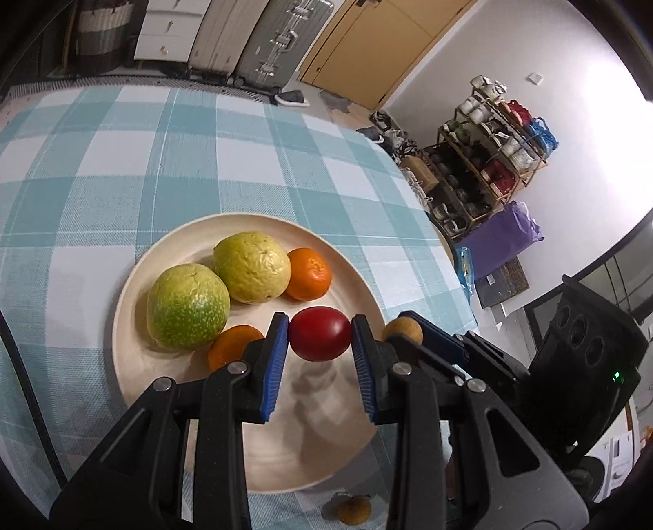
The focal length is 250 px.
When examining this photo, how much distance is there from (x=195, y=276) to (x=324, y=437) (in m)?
0.152

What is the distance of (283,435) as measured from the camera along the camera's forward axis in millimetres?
151

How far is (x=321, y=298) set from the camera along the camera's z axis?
0.233m

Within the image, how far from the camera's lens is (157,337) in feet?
0.398

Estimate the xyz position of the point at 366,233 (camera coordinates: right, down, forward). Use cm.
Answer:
(6.3, -3.1, 33.5)

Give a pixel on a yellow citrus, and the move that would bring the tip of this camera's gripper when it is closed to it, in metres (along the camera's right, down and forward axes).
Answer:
(252, 267), offset (-0.044, -0.028, 0.032)

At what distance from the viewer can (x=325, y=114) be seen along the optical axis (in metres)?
1.982

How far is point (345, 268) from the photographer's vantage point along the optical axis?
0.242 meters

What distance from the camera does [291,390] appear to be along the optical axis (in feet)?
0.568

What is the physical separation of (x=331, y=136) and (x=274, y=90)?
63.30 inches

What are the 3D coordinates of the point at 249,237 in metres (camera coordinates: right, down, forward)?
(-0.049, -0.013, 0.170)

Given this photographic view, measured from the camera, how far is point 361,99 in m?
2.657

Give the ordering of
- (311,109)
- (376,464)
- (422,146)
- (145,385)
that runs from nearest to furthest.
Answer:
(145,385)
(376,464)
(311,109)
(422,146)

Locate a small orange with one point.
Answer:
(308, 274)

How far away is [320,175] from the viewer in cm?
35.2

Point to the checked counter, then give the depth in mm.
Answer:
[123, 171], 189 mm

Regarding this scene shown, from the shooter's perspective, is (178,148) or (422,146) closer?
(178,148)

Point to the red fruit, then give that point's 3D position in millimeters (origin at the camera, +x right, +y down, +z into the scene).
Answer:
(320, 334), at (1, 39, 121)

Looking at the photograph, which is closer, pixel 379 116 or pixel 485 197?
pixel 485 197

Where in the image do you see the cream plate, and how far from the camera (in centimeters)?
[347,265], 24.1 centimeters

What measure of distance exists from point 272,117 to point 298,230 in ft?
0.864

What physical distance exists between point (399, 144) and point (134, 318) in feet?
7.986

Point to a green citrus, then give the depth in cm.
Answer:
(188, 305), 12.5 cm
